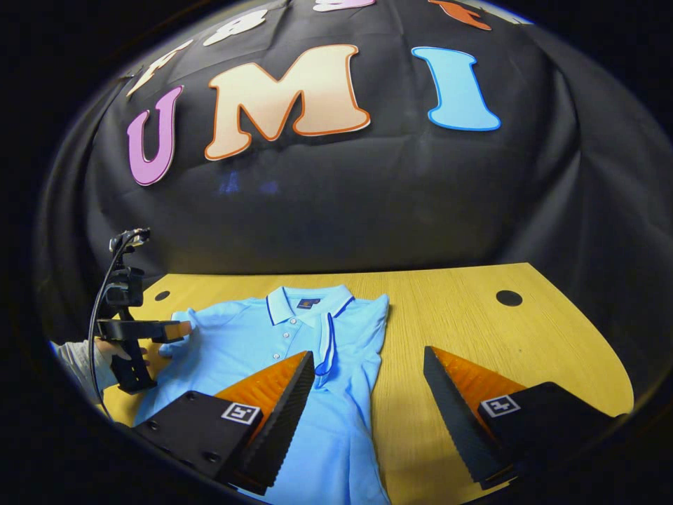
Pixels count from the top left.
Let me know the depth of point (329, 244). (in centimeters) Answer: 48.1 cm
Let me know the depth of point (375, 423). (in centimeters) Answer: 16.9 cm
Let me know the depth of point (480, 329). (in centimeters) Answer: 26.3 cm
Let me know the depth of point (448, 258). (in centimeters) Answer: 47.1 cm
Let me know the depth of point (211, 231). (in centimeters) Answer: 48.9 cm
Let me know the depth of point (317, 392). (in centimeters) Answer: 22.0 cm
